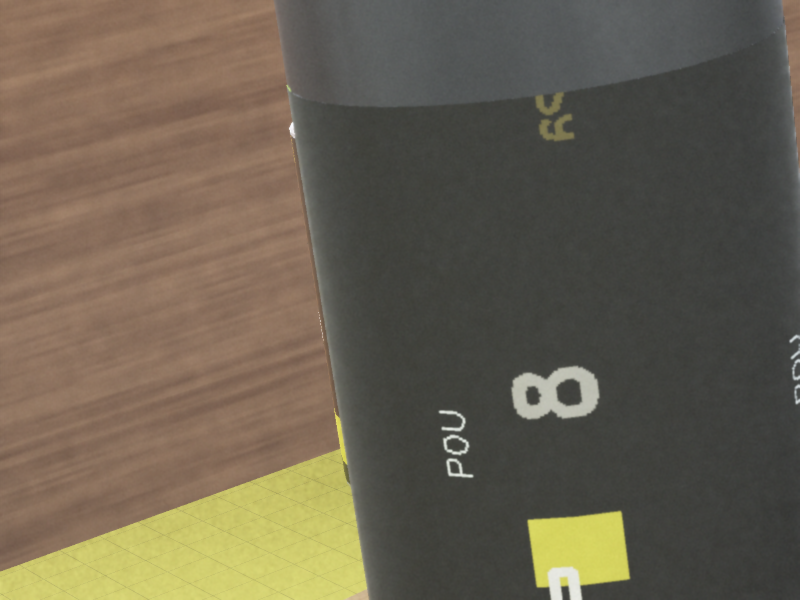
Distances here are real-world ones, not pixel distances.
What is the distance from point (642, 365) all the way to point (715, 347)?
1.4 centimetres

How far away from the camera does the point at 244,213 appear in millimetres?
1000

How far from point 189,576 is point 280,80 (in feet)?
1.42

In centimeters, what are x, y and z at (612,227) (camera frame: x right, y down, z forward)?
(3.4, -1.2, 36.6)

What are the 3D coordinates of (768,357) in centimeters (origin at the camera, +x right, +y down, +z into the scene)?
(6.3, 1.0, 38.6)

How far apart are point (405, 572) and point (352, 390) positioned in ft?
0.11

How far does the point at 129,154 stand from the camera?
0.96 meters

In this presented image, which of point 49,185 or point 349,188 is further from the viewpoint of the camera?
point 49,185

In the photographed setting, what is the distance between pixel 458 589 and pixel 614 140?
0.08 metres

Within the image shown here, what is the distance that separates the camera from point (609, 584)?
0.38 meters

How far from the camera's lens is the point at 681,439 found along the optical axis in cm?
37.8

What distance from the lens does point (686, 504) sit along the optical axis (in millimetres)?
381

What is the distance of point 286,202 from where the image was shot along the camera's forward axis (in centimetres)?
101.1

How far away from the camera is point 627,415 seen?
1.230 feet

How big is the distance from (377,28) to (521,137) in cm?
2.9

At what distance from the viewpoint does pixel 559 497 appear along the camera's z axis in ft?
1.24

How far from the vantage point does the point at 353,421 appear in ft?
1.32

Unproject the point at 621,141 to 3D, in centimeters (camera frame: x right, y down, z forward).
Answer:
(3.5, -2.5, 36.3)

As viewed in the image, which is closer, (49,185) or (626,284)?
(626,284)
